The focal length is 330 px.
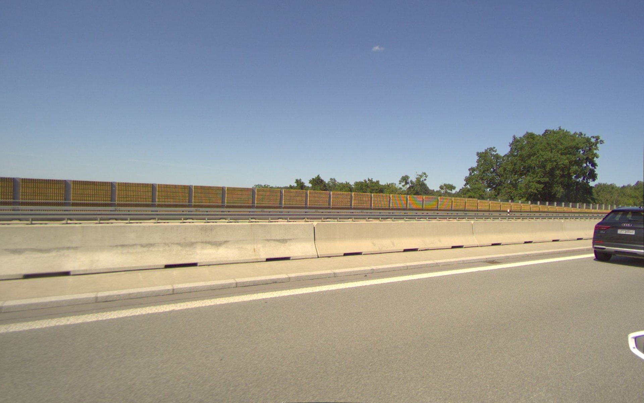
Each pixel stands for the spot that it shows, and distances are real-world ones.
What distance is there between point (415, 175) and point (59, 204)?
143 ft

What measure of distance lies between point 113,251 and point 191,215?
49.9 ft

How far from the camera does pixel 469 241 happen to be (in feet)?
35.2

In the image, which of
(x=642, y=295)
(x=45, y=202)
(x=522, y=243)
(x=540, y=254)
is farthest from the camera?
(x=45, y=202)

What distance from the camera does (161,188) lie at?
19.4 meters

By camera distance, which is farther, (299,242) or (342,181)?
(342,181)

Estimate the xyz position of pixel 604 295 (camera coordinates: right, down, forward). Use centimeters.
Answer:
(475, 148, 560)

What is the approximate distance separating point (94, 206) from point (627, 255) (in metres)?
20.8

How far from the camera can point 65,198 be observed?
56.5 ft

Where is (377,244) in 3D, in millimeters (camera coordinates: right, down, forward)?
(1429, 1046, 8836)

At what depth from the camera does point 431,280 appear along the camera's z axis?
6372 millimetres

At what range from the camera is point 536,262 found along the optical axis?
8.66 meters

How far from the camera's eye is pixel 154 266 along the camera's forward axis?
603 centimetres

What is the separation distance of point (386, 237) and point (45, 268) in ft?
24.0

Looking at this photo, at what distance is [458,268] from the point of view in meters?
7.66

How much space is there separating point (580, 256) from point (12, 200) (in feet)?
75.3

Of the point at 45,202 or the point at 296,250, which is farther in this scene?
the point at 45,202

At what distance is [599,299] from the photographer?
533 centimetres

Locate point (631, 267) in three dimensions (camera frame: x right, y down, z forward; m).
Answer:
(6.69, 1.33, 7.20)

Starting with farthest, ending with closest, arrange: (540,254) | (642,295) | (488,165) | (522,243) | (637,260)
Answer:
(488,165) > (522,243) > (540,254) > (637,260) > (642,295)

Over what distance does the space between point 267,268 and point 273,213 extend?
15.5 metres

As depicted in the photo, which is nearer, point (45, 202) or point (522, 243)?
point (522, 243)

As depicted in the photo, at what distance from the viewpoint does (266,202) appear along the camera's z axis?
74.2ft
